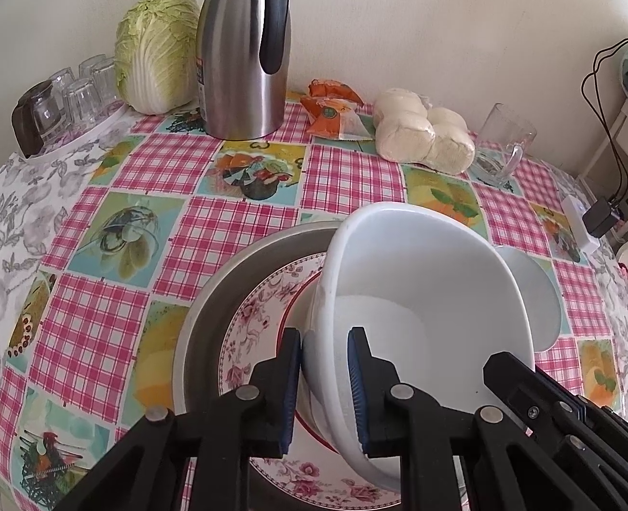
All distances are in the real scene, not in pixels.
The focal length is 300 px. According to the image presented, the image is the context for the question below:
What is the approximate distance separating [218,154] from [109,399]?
1.003 feet

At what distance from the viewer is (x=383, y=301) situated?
0.154 m

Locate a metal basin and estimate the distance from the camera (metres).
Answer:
(212, 296), 0.185 metres

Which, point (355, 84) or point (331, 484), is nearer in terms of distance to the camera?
point (331, 484)

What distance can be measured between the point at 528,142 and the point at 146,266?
516mm

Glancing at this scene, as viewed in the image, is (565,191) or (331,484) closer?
(331,484)

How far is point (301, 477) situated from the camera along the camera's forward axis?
5.47 inches

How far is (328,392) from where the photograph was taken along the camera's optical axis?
0.076 metres

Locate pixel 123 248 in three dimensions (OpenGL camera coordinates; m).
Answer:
(-0.197, 0.007, -0.260)

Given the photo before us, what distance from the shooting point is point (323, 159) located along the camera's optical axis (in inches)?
14.39

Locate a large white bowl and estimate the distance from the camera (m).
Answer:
(420, 296), 0.151 m

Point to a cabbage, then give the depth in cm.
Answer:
(155, 45), 28.0 cm

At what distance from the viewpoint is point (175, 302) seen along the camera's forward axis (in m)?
0.239

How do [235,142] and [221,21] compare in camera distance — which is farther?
[235,142]

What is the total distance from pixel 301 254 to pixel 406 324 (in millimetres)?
93

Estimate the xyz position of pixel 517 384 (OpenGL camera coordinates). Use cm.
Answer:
(8.6, -5.5, -9.5)

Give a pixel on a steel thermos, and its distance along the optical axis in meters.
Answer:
(242, 49), 0.279 meters

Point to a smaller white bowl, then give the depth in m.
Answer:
(536,296), 0.244 m

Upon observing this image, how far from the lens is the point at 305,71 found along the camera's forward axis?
1.558ft

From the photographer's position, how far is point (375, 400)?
75mm

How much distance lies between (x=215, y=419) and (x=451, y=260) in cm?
12.1

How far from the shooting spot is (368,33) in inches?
15.81

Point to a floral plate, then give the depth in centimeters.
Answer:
(265, 315), 20.0 centimeters
